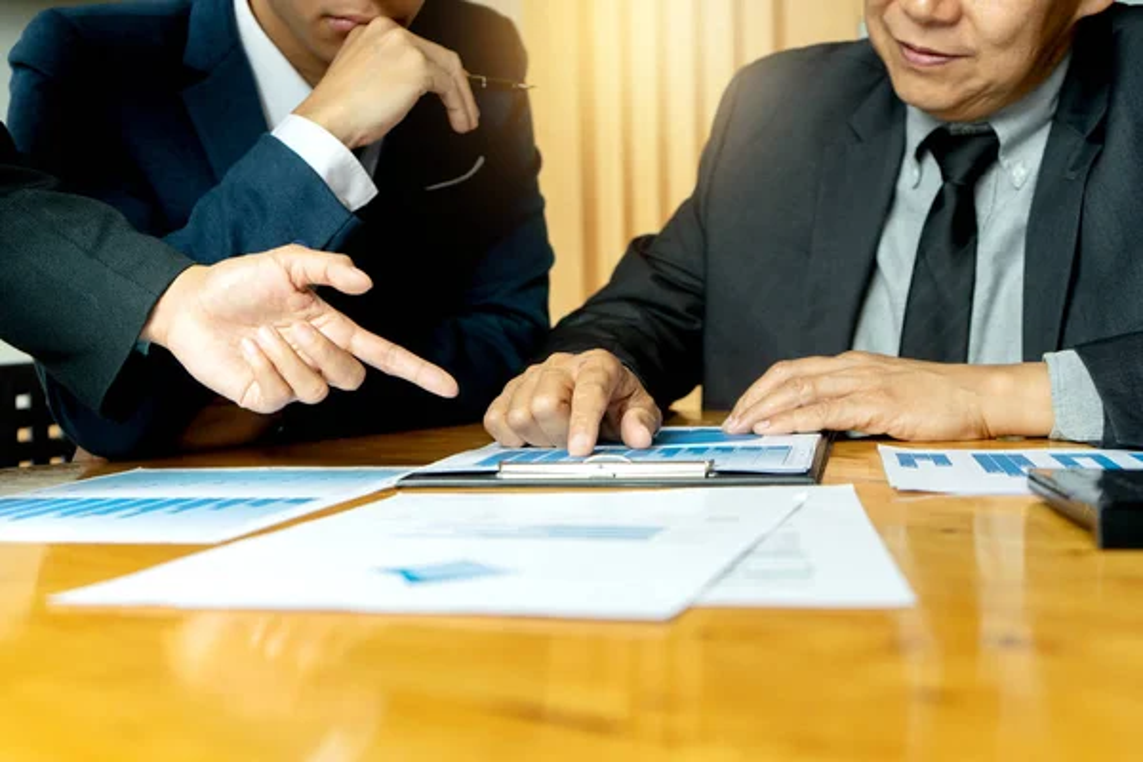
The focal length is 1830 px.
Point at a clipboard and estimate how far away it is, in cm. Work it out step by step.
Pixel: (620, 475)
Endpoints: (402, 482), (825, 463)
Size in pixels = sqrt((825 - 402)^2 + (482 - 463)^2) = 423 px
True size: about 22.2 cm
Depth = focal length * true size / size in pixels = 1830 * 22.2 / 423 = 96.0 cm
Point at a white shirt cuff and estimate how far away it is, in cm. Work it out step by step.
Pixel: (328, 160)
Endpoints: (284, 119), (370, 200)
Size in pixels = sqrt((370 - 284)^2 + (200 - 119)^2) = 118 px
True size: about 8.1 cm
Depth = focal length * true size / size in pixels = 1830 * 8.1 / 118 = 125.6 cm
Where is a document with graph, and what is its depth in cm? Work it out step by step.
Pixel: (477, 557)
Endpoints: (60, 597), (802, 500)
Size in pixels = sqrt((802 - 60)^2 + (597 - 500)^2) = 748 px
True size: about 32.0 cm
Depth = focal length * true size / size in pixels = 1830 * 32.0 / 748 = 78.3 cm
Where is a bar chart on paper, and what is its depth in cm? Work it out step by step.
Pixel: (661, 454)
Endpoints: (421, 469), (814, 450)
Size in pixels = sqrt((814 - 421)^2 + (469 - 450)^2) = 393 px
True size: about 22.6 cm
Depth = focal length * true size / size in pixels = 1830 * 22.6 / 393 = 105.2 cm
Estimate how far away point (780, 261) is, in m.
1.508
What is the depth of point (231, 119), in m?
1.420
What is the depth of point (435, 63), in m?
1.399
